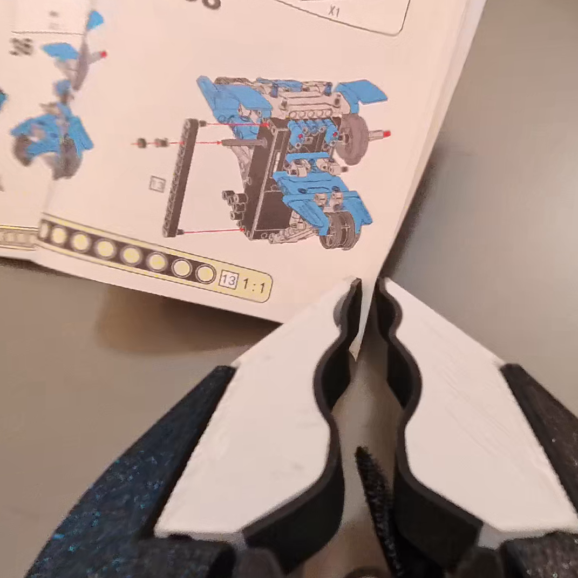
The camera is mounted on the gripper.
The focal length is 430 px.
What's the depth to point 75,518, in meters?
About 0.070 meters.
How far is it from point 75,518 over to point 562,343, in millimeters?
About 141 millimeters.
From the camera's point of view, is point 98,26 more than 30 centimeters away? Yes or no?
No.
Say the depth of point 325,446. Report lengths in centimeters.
About 7.4 centimeters.
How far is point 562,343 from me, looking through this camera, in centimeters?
About 13.3 centimeters.
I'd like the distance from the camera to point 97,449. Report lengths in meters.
About 0.205 meters.
